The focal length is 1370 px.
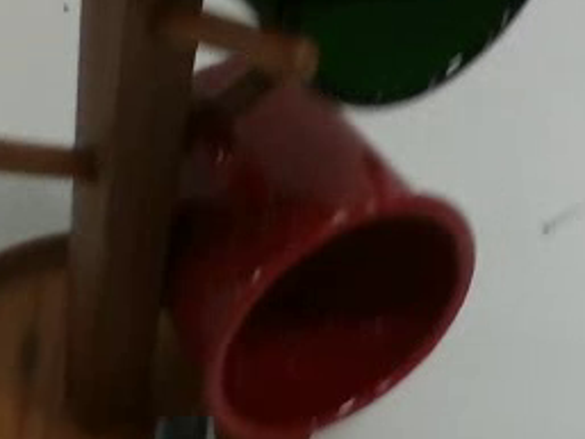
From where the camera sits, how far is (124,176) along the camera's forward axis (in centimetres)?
37.5

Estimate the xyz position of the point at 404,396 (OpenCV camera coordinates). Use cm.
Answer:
(4.2, 6.7, 51.4)

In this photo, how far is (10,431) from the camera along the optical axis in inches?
18.43

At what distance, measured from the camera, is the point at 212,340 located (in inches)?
15.86

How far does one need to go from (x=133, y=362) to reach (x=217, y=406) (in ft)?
0.148

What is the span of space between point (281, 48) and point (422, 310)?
0.181 metres

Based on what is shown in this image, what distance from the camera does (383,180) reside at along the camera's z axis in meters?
0.405

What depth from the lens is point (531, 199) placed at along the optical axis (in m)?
0.586

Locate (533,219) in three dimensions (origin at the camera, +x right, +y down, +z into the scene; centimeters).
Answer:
(10.1, 0.0, 57.8)

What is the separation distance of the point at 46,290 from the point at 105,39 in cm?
18.3

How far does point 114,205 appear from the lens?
0.385 metres

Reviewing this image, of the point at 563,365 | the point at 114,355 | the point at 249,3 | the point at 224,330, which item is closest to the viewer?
the point at 249,3

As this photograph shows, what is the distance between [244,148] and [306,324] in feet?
0.312

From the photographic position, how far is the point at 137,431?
1.555 feet

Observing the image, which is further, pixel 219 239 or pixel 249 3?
pixel 219 239

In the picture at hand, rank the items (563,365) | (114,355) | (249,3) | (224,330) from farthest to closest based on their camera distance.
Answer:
(563,365) > (114,355) > (224,330) > (249,3)

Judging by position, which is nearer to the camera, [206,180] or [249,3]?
[249,3]

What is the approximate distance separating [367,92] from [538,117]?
0.962 feet

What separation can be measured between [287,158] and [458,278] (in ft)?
0.247

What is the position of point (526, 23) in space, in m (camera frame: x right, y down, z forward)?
(0.111, -0.093, 0.660)

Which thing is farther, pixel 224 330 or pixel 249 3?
pixel 224 330

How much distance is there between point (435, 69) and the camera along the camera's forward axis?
0.352 m

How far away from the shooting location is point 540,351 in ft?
1.751
